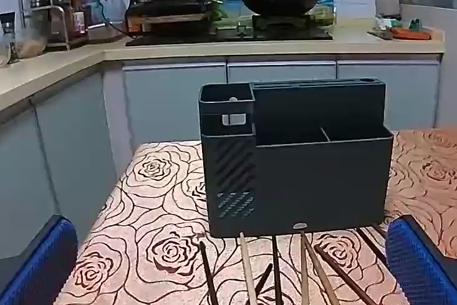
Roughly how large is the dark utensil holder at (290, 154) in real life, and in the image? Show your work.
Real size ≈ 20.6 cm
Edges: (203, 161), (391, 152)
Size in the image = sqrt((391 - 203)^2 + (161 - 152)^2) = 188 px
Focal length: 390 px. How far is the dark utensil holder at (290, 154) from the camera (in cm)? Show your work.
Depth = focal length * real size / size in the image = 390 * 20.6 / 188 = 42.7 cm
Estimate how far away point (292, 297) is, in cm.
32.9
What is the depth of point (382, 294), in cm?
31.7
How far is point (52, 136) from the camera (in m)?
0.969
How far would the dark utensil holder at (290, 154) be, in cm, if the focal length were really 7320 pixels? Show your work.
Depth = focal length * real size / size in the image = 7320 * 20.6 / 188 = 802.1 cm
